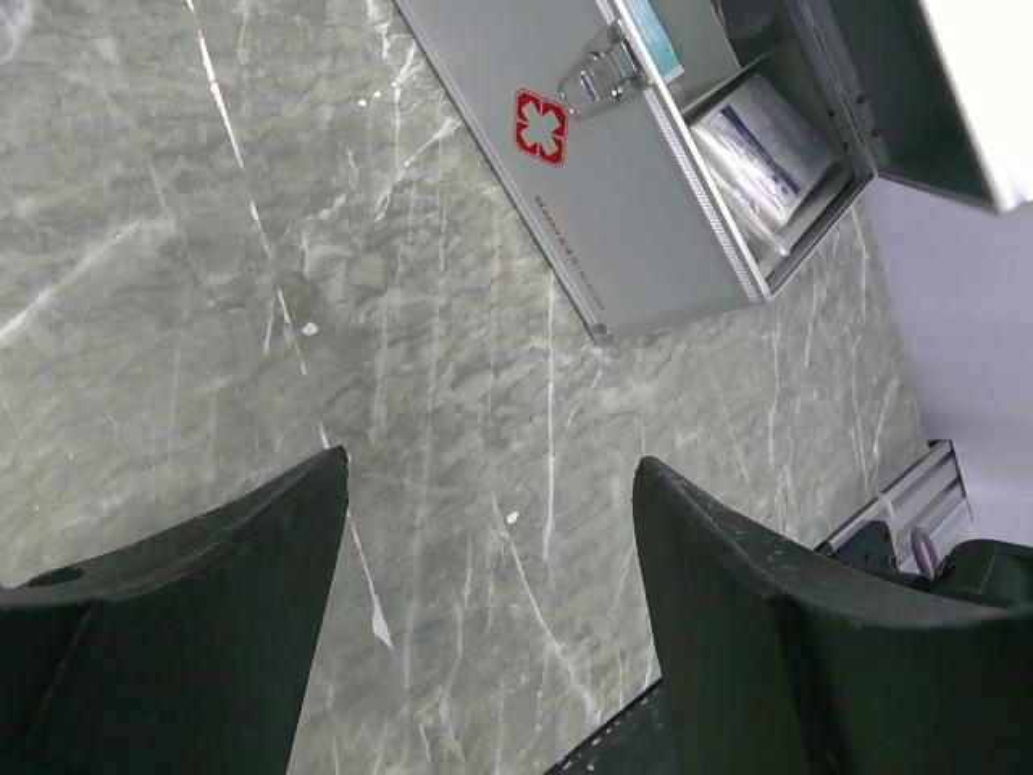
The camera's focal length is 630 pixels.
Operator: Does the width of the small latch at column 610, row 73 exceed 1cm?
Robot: yes
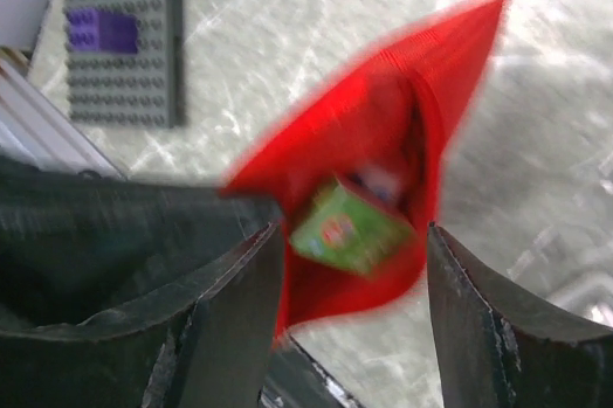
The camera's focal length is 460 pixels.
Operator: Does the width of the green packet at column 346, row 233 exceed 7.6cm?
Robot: no
